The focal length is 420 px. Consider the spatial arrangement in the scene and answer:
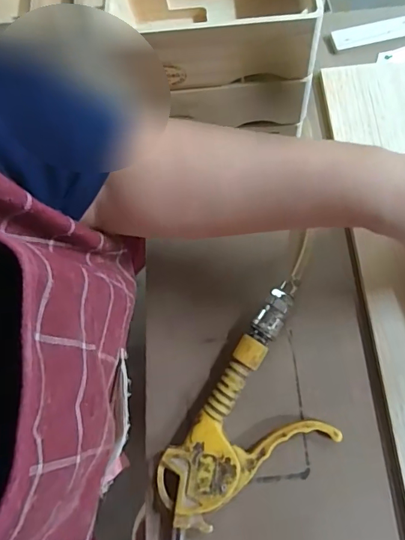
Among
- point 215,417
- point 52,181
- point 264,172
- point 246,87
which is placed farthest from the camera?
point 215,417

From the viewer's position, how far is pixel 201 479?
1.028 feet

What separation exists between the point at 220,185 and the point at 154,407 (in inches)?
7.49

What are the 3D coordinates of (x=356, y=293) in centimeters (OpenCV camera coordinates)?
(12.9, 1.6, 33.9)

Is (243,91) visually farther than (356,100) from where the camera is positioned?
No

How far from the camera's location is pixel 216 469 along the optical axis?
0.313m

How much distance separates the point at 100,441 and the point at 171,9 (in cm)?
26.2

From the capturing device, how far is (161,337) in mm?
354

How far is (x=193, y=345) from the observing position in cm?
35.0

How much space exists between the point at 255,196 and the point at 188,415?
0.609 ft

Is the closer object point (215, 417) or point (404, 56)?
point (215, 417)

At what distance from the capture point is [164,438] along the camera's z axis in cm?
34.0

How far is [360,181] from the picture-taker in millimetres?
225

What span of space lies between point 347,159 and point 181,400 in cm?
22.0

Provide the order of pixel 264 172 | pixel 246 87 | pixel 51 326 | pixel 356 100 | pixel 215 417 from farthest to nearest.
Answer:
pixel 356 100, pixel 215 417, pixel 246 87, pixel 264 172, pixel 51 326

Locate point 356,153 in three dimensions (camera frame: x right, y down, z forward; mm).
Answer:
(92, -70, 228)

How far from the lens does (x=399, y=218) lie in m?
0.227

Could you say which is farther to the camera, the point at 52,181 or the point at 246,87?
the point at 246,87

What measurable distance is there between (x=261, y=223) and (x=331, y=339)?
13.9 cm

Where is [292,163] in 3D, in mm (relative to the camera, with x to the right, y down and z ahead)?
(53, -63, 228)

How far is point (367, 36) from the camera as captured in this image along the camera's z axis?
376 mm

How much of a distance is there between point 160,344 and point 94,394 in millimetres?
169

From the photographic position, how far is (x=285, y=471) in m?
0.322
